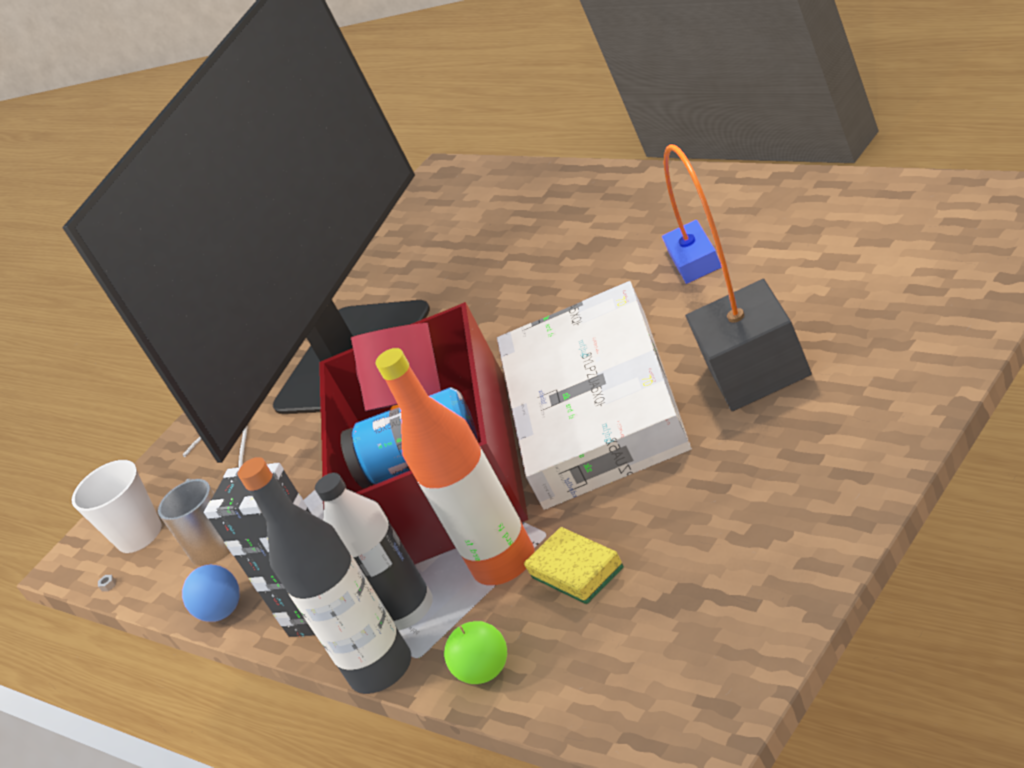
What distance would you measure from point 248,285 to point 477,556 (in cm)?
53.9

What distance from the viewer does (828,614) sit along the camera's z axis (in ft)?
5.871

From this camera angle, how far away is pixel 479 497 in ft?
6.420

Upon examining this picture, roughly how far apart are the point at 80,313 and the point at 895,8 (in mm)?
2036

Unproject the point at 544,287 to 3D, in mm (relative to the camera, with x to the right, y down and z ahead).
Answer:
(43, -129, 2456)

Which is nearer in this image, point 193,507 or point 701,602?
point 701,602

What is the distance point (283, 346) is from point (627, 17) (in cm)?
155.3

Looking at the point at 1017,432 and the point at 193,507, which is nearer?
the point at 193,507

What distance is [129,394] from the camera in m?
4.042

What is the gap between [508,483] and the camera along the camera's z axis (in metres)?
2.056

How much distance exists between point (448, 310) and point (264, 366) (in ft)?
0.843

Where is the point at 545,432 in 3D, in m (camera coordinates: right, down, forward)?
(0.038, 0.056, 2.111)

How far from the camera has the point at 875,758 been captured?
8.062 feet

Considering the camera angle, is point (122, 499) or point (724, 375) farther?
point (122, 499)

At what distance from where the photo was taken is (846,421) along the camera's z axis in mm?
1999

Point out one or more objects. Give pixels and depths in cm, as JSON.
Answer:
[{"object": "monitor", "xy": [250, 219], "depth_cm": 233.4}]

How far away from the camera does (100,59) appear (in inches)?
219.84

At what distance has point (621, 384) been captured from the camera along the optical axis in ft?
6.966
